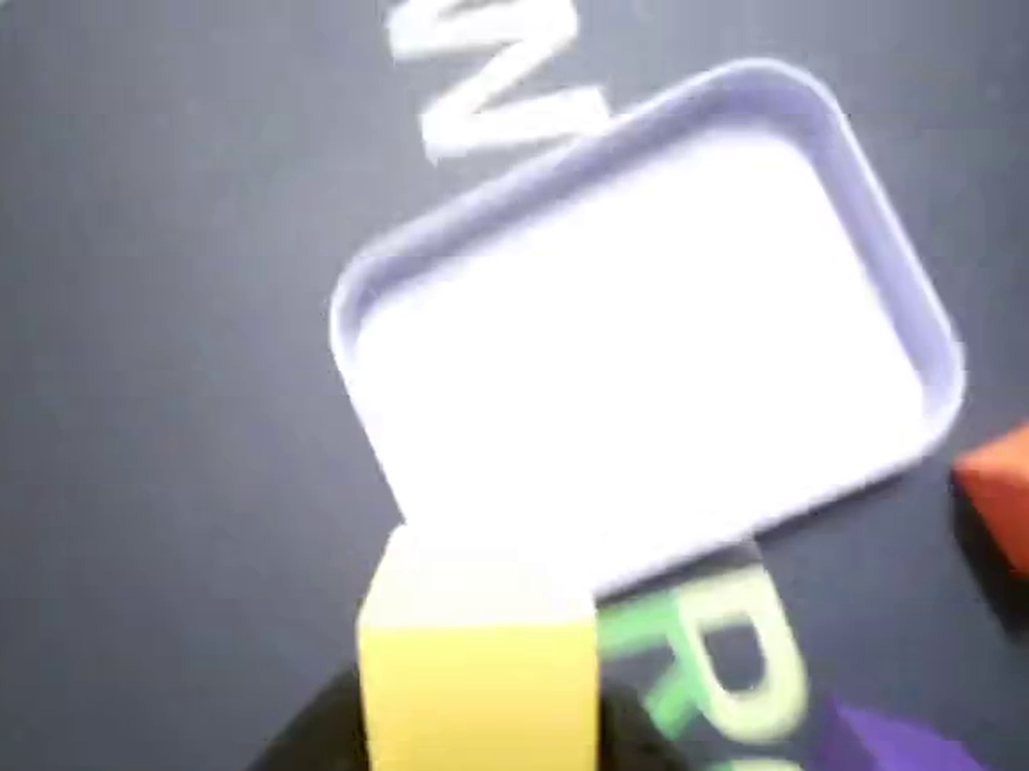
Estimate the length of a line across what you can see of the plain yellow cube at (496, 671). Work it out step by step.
Real size ≈ 3.4 cm
Endpoints: (361, 675), (597, 669)
Size in pixels = √((597 − 361)² + (675 − 669)²) = 236 px
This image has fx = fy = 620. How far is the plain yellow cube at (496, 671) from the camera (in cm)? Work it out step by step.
Depth = focal length × real size ÷ size in pixels = 620 × 3.4 ÷ 236 = 8.9 cm
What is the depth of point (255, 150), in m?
0.16
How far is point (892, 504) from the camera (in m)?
0.15
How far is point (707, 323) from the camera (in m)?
0.15
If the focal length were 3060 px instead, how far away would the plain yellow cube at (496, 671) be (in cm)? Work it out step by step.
Depth = focal length × real size ÷ size in pixels = 3060 × 3.4 ÷ 236 = 44.1 cm
